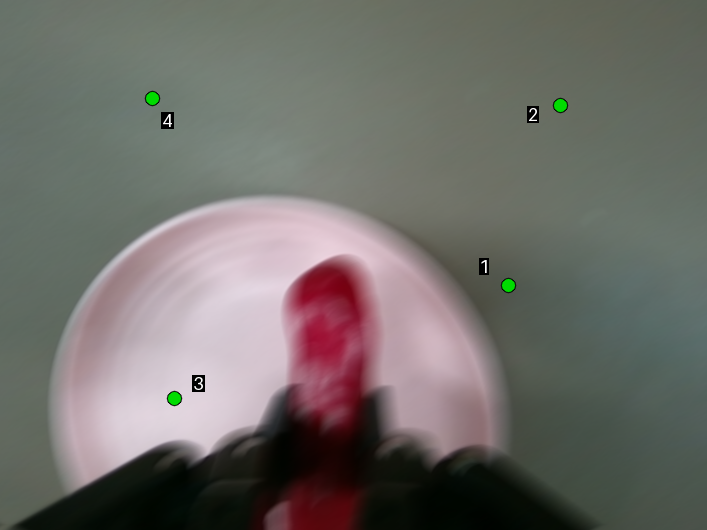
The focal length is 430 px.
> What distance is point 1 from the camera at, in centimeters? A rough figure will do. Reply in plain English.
Its depth is about 20 cm.
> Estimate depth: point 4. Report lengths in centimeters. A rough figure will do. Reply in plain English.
Depth: 20 cm.
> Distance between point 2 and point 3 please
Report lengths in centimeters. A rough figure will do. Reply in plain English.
Somewhere around 22 cm.
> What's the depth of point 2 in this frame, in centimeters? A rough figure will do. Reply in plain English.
18 cm or so.
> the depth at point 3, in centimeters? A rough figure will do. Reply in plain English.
Depth: 21 cm.
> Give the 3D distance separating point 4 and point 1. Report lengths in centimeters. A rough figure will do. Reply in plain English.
The distance is about 19 cm.
